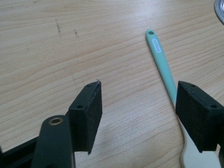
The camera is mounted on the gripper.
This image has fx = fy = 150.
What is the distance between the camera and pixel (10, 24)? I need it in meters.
Approximately 0.227m

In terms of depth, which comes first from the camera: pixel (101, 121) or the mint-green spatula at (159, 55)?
Pixel (101, 121)

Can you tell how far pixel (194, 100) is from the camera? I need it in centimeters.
Approximately 7.7cm

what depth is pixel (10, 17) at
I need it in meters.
Approximately 0.234m

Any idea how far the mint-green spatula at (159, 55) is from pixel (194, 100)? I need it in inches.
Approximately 4.5in

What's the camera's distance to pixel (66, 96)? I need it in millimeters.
Approximately 167mm

